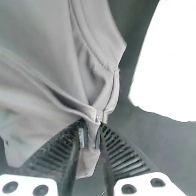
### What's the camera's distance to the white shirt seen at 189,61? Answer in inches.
7.3 inches or so.

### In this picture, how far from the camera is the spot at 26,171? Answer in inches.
It's roughly 3.3 inches from the lens.

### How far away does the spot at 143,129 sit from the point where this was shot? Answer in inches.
The camera is 9.1 inches from the spot at 143,129.

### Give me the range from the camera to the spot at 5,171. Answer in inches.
I'd estimate 9.8 inches.

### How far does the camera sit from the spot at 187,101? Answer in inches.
It's about 7.9 inches away.

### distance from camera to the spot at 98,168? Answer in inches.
Roughly 9.8 inches.

